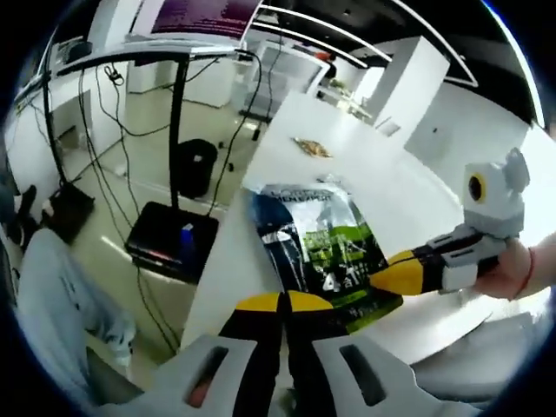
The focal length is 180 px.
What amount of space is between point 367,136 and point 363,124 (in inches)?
13.45

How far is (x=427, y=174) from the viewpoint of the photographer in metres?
0.850

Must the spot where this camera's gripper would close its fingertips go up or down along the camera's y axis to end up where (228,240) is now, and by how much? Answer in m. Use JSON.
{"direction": "up", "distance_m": 0.025}

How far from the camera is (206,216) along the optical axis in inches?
37.22

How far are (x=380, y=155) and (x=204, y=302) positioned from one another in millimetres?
592

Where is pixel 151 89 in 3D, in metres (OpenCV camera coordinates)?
(-2.151, -1.973, 1.985)

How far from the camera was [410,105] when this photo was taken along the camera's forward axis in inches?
79.96

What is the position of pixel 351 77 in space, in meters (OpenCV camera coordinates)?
(2.049, -3.842, 4.143)

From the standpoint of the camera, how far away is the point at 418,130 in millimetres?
2699

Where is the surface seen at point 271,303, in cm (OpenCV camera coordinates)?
(-0.5, 5.1, 8.9)

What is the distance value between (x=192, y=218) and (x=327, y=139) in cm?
79.7

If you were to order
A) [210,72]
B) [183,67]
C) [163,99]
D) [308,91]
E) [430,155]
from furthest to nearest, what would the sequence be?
[430,155] → [163,99] → [210,72] → [308,91] → [183,67]

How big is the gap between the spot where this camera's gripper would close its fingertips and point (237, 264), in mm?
32

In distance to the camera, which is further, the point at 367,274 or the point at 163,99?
the point at 163,99

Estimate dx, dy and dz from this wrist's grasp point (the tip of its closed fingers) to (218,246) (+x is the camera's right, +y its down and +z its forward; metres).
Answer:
(-0.046, -0.021, 0.010)

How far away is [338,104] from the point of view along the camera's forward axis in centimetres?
352.1

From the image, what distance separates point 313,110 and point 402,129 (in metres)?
2.686

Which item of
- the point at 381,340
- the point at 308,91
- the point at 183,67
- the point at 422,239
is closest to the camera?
the point at 381,340

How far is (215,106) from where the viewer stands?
2.209 m

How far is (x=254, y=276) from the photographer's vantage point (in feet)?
0.420

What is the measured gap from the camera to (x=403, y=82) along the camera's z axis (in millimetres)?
1830

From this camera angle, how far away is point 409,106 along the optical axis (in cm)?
204.2

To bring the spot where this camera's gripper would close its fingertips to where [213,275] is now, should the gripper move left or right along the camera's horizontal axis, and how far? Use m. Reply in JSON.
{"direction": "left", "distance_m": 0.045}

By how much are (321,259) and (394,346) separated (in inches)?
4.69

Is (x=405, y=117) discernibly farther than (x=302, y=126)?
Yes

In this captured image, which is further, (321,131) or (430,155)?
(430,155)

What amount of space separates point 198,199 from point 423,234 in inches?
46.30
